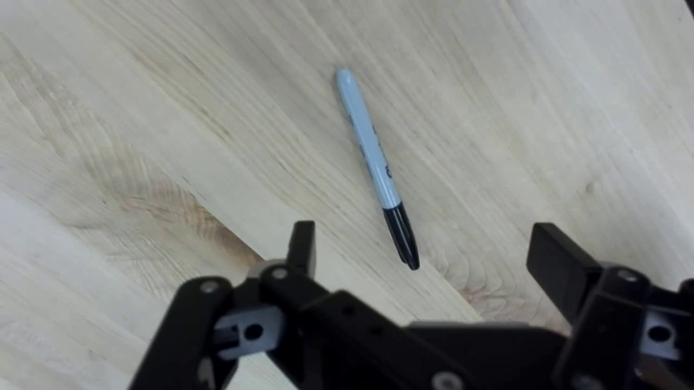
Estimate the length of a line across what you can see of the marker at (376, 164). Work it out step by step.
Actual span ≈ 13.6 cm
Endpoints: (342, 69), (415, 269)
Span in the image = √((415 - 342)² + (269 - 69)²) = 213 px
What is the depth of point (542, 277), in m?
0.151
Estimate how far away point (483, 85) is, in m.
0.225
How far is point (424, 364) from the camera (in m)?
0.073
